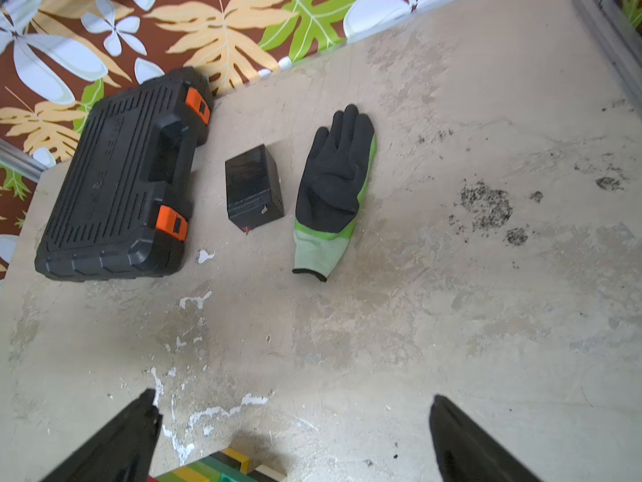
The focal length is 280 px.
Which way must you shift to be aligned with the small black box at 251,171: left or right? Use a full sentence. Relative to the end effector, the small black box at 251,171 falls on the left.
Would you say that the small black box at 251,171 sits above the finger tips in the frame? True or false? True.
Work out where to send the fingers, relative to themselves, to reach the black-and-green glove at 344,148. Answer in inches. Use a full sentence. Relative to the gripper's fingertips, the black-and-green glove is positioned 3.0 in right, 1.2 in up and 13.8 in forward.
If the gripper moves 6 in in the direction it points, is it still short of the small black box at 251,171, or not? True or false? True.
